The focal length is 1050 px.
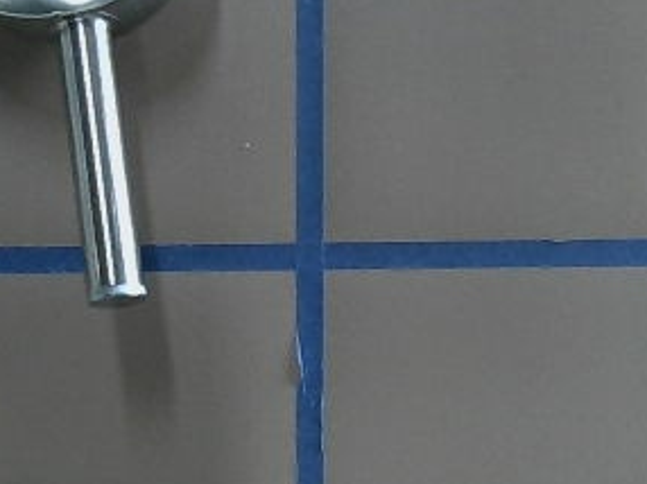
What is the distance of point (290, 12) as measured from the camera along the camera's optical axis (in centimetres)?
39.0

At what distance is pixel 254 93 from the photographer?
38.8 centimetres

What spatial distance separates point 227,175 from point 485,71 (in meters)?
0.10

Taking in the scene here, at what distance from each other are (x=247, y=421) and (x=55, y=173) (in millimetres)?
116

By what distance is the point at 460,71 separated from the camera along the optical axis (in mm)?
386

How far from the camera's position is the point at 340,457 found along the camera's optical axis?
1.227 ft

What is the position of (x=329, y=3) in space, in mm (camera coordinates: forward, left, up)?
(390, -2, 88)

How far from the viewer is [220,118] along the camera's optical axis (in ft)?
1.27

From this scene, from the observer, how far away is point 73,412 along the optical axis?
0.38 metres

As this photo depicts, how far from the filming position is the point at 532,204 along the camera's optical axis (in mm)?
380

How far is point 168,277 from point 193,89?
70mm

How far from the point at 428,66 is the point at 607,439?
14.9cm

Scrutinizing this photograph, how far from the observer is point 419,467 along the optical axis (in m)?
0.37

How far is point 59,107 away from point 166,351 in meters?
0.10

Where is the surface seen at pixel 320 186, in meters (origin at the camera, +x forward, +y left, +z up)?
(0.384, 0.001, 0.020)

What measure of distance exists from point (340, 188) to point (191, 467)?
11.5cm

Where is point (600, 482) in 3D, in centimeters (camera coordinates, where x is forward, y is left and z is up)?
(37.0, -9.8, -8.6)

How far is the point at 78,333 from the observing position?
38.2 cm
